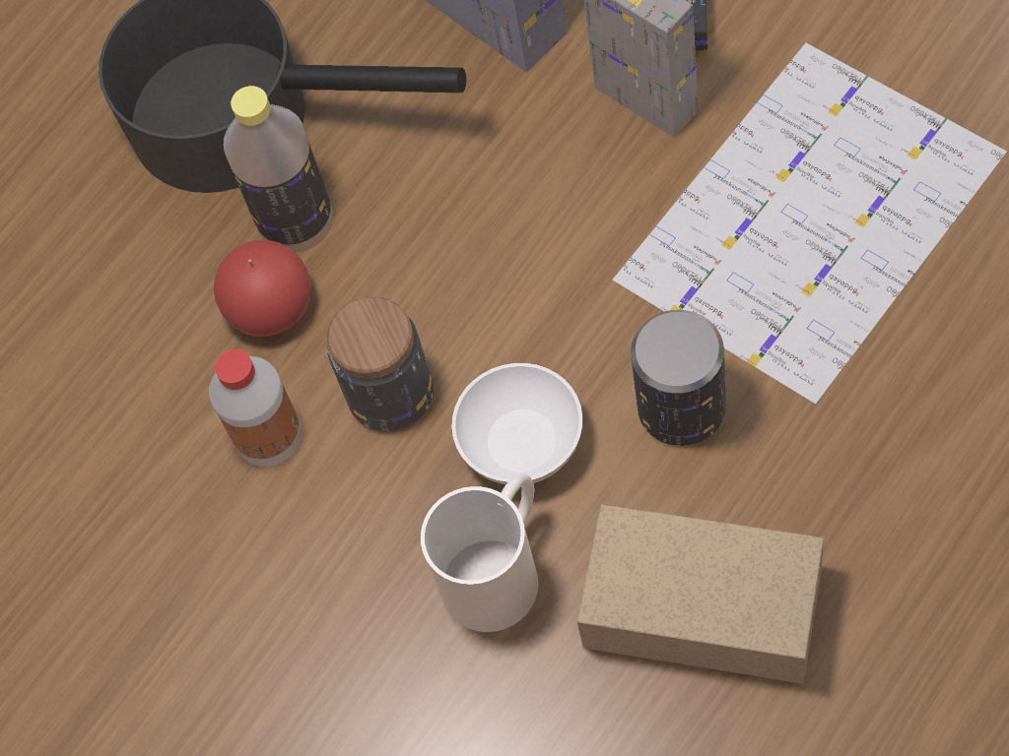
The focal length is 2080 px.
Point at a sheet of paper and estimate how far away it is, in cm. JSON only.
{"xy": [811, 220], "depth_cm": 180.9}
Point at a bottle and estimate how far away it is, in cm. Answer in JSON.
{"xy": [277, 172], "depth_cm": 173.6}
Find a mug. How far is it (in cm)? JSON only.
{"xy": [481, 549], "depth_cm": 170.2}
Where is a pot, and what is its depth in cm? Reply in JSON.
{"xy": [200, 74], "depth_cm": 194.5}
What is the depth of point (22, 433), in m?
1.802
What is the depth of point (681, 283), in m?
1.795
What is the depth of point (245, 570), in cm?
172.2
